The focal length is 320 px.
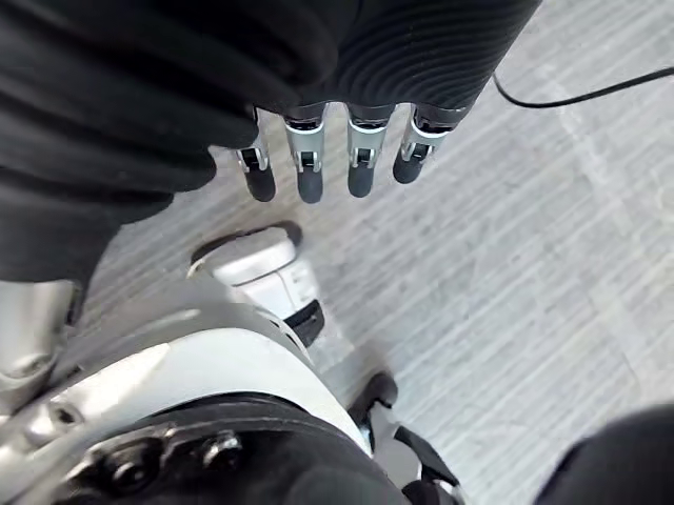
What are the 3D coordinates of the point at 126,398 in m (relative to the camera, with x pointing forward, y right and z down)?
(0.098, -0.062, 0.041)

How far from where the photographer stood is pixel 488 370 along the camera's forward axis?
66.4 centimetres

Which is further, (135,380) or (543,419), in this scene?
(543,419)

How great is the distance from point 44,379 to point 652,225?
1.079m

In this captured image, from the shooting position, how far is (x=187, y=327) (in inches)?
4.40

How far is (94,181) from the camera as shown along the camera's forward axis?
0.238 feet

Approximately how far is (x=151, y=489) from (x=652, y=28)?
48.14 inches

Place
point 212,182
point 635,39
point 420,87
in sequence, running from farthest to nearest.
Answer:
point 635,39 > point 212,182 > point 420,87

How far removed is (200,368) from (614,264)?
3.048 feet

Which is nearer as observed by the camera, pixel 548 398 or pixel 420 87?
pixel 420 87

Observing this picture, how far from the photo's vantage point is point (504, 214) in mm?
661

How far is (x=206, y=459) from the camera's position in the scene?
0.090 meters

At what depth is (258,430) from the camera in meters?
0.102

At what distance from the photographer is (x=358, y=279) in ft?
1.977

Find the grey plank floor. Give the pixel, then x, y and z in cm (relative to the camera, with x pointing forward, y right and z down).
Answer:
(549, 263), at (68.6, 47.7, 0.0)

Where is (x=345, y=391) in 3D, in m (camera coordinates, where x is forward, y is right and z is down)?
(0.603, 0.034, 0.243)

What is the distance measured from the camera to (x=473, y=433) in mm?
661

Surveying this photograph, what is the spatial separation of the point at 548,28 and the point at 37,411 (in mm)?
969
